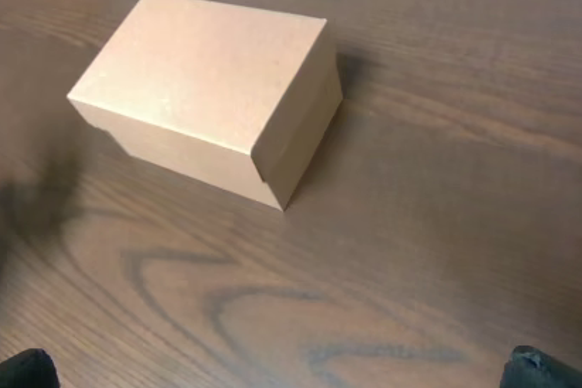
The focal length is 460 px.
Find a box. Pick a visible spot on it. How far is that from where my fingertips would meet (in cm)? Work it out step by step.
Where the fingertips would meet: pixel (273, 384), depth ≈ 9.5 cm
Box: pixel (208, 88), depth ≈ 36.0 cm
Forward = object depth - fingertip depth = 36.0 - 9.5 = 26.5 cm
Right of the fingertips ≈ -5.1 cm
Down from the fingertips ≈ -13.5 cm
Distance = √(forward² + right² + down²) = √(26.5² + (-5.1)² + (-13.5)²) = 30.2 cm
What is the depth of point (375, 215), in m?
0.389
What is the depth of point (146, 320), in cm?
40.3
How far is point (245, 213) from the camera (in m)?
0.422
